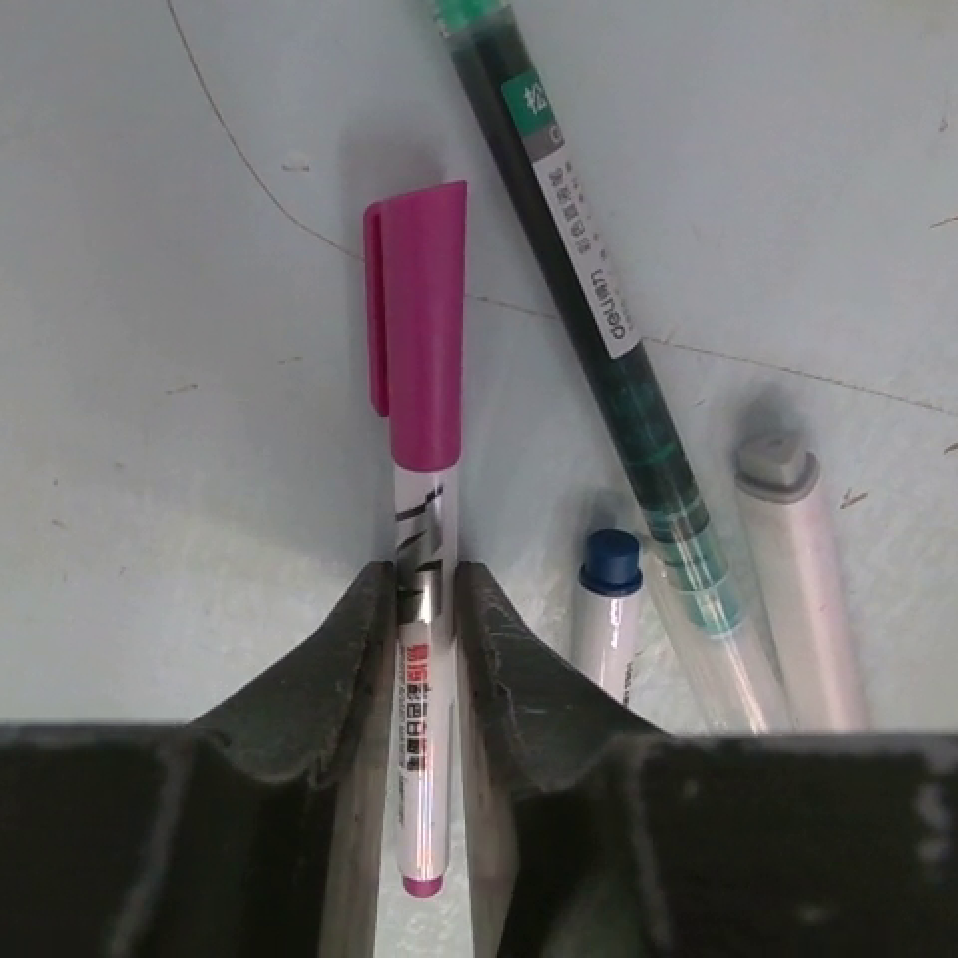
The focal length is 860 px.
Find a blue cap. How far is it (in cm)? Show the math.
Pixel: (609, 573)
Edges: (610, 529), (610, 595)
Size in pixels = 595 - 529 = 66 px
Real size ≈ 1.1 cm
Depth = focal length × real size / size in pixels = 860 × 1.1 / 66 = 14.3 cm
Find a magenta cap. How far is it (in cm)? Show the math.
Pixel: (416, 220)
Edges: (415, 192), (415, 470)
Size in pixels = 470 - 192 = 278 px
Real size ≈ 4.1 cm
Depth = focal length × real size / size in pixels = 860 × 4.1 / 278 = 12.7 cm
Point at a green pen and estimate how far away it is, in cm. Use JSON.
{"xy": [715, 643], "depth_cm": 15.2}
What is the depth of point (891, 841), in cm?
3.2
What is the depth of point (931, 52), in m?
0.114
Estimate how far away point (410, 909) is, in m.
0.194
